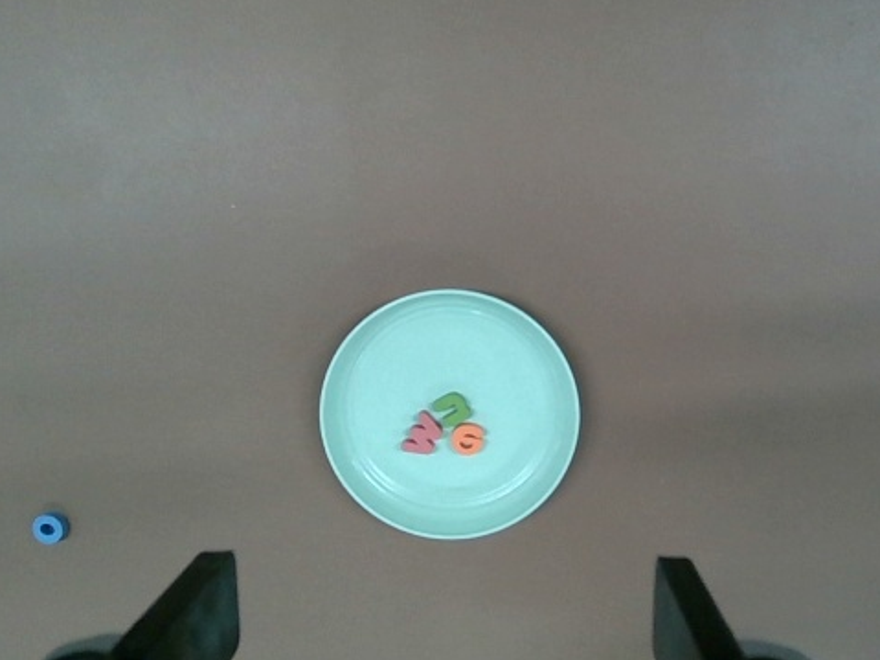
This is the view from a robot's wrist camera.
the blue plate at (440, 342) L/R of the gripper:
left
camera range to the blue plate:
55.1 cm
